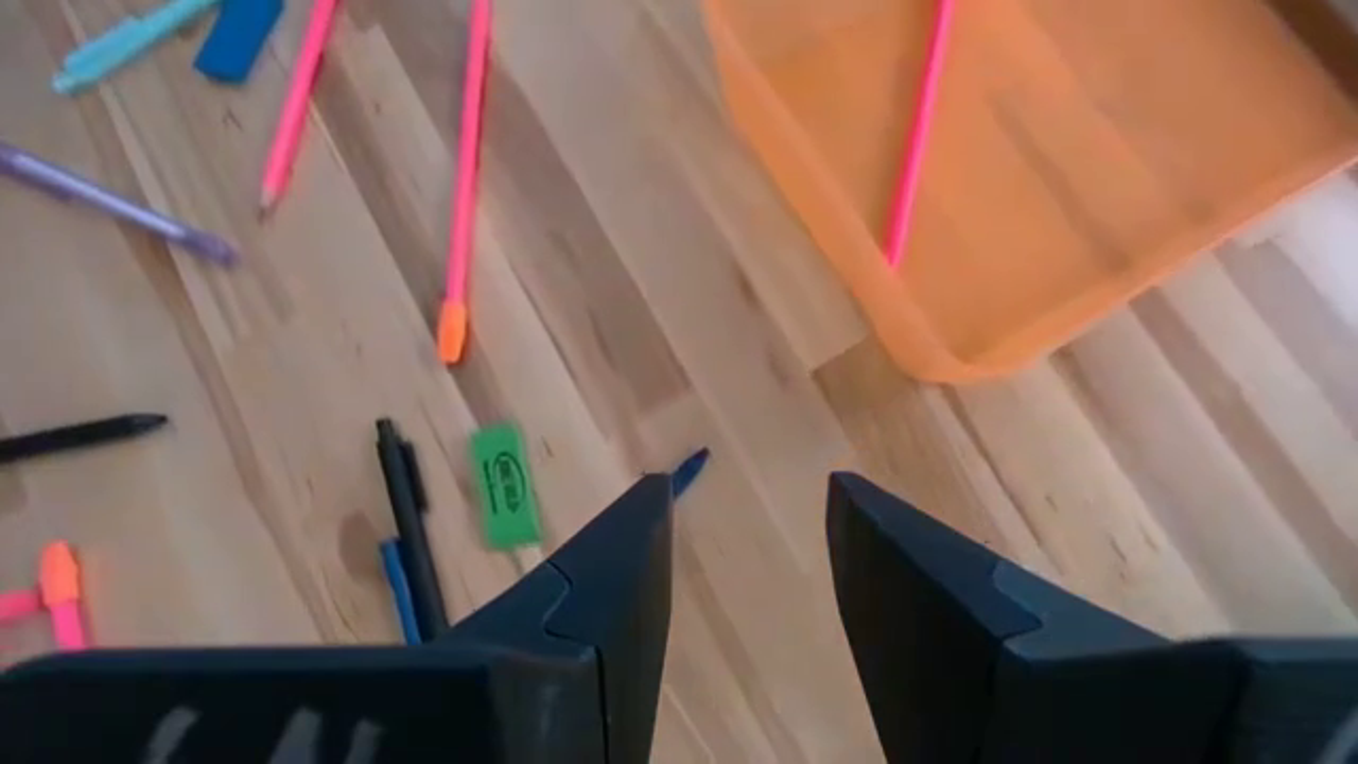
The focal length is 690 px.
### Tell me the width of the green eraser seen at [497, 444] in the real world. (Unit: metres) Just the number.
0.021

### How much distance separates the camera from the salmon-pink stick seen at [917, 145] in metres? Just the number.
0.301

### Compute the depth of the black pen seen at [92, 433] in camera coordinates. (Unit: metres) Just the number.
0.287

